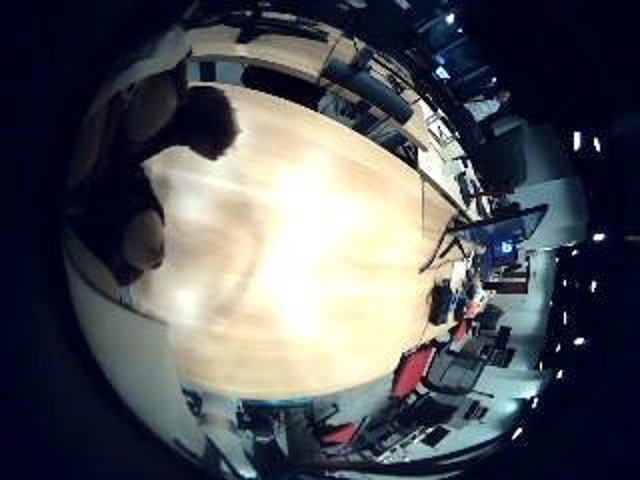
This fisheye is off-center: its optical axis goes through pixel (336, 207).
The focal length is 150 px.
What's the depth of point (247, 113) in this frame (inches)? 10.5in.
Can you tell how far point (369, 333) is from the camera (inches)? 13.3in.
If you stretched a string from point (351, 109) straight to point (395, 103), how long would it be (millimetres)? 1351mm.
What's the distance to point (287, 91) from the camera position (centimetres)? 58.5cm.
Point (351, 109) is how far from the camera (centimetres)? 138.4cm.
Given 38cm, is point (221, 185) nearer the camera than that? Yep.
